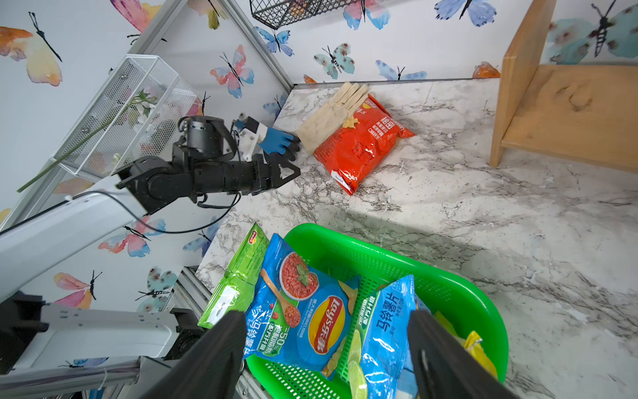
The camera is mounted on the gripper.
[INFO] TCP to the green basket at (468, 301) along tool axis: 144 millimeters.
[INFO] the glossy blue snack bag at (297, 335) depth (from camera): 320 millimeters.
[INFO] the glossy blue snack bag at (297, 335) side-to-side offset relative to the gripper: Left: 34 millimeters.
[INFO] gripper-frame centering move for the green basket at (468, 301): Right: 192 millimeters and down: 155 millimeters.
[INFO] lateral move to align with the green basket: Right: 192 millimeters.
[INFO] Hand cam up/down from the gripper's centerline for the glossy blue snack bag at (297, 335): Down.
